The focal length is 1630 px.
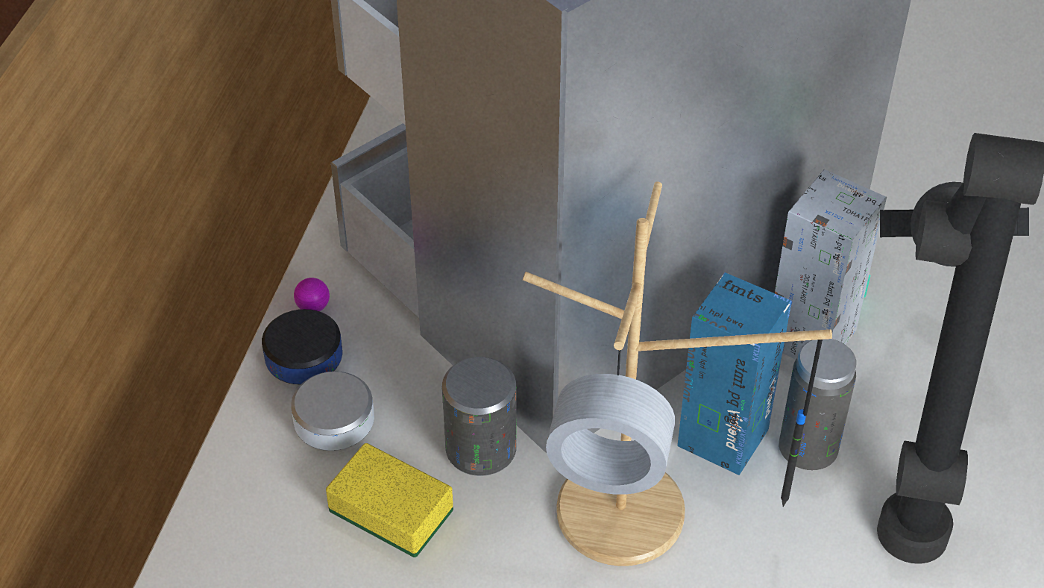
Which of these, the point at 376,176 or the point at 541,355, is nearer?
the point at 541,355

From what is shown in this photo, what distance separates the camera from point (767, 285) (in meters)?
1.794

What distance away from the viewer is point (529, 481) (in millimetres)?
1678

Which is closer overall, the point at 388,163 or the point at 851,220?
the point at 851,220

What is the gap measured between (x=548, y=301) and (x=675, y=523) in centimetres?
27.3

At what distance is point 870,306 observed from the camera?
1841 mm

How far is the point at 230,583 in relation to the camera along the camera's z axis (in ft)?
5.239

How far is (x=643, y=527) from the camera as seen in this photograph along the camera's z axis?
162.3 centimetres

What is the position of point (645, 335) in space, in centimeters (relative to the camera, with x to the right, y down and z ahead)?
(12.6, 4.2, 167.0)

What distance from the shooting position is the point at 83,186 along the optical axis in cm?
169.0

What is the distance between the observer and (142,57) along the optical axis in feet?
5.823

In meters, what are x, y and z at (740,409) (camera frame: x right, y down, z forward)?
(0.215, 0.113, 1.609)

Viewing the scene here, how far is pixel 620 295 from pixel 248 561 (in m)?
0.451

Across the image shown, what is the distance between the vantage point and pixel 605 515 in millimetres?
1633

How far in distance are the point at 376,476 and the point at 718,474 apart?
0.352 meters

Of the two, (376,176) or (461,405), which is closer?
(461,405)

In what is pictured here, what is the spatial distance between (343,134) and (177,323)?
0.626 meters
